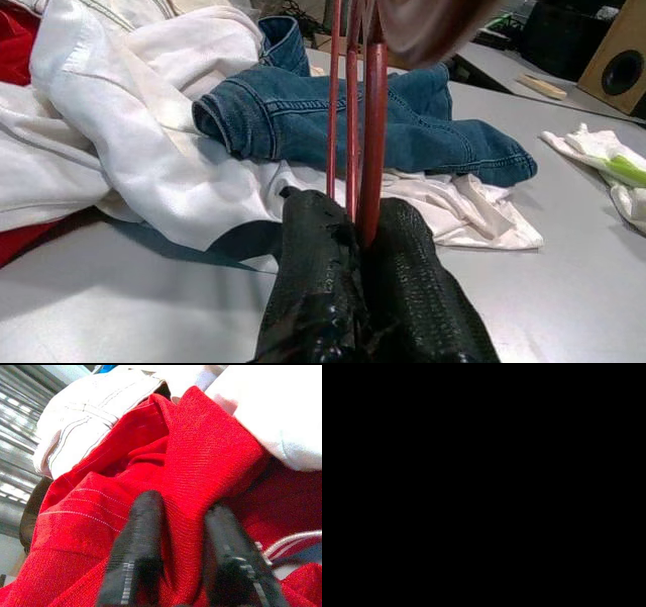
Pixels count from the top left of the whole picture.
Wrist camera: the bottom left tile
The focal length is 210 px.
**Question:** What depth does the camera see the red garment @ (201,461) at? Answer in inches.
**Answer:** It's about 3.1 in away.

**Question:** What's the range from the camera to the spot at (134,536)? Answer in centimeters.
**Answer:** That's 6.4 cm.

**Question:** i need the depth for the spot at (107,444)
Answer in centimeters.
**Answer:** That's 15.2 cm.

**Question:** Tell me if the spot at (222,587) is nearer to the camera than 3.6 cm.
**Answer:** no

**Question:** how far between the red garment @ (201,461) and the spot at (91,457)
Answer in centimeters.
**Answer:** Somewhere around 10.0 cm.

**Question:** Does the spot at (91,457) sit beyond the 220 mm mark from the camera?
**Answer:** no

